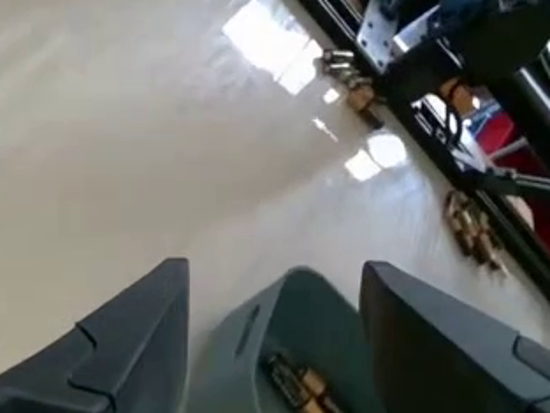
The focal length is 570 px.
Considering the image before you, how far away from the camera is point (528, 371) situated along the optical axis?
0.067m

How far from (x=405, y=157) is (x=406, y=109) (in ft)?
0.208

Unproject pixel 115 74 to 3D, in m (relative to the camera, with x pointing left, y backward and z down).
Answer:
(0.103, -0.354, -0.085)

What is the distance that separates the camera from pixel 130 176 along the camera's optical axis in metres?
0.329

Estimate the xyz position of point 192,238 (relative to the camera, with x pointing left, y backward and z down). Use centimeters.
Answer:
(5.1, -34.7, 1.9)

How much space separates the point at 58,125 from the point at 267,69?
0.241m

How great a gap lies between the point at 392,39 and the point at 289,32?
0.208 metres

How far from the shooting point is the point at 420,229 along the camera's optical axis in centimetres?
59.5

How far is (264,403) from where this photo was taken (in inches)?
12.99

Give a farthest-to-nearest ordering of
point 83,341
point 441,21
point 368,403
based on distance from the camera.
point 441,21, point 368,403, point 83,341

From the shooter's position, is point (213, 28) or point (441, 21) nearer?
point (213, 28)

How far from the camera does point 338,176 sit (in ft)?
1.684

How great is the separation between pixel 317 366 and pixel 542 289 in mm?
529

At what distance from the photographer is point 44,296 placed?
0.257 metres

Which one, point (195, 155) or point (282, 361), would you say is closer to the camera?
point (282, 361)

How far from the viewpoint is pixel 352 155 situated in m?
0.551

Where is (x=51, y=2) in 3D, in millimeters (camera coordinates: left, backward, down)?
(139, -337, -127)

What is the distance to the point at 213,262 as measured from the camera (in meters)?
0.352

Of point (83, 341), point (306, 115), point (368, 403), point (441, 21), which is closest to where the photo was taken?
point (83, 341)

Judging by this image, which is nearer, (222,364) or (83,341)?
(83,341)

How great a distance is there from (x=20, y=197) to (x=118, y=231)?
58 mm

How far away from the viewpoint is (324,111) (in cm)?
54.5

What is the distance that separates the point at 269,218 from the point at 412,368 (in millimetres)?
332
